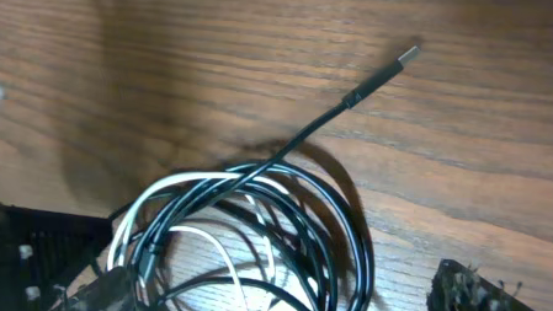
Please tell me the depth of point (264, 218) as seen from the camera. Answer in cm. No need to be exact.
About 24 cm.

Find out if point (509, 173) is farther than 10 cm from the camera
Yes.

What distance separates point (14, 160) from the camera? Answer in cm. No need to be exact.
Its depth is about 30 cm.

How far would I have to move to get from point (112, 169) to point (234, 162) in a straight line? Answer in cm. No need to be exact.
It comes to 9 cm.

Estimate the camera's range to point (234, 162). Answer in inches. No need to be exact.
It's about 10 in away.

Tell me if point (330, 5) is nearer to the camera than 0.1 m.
No.

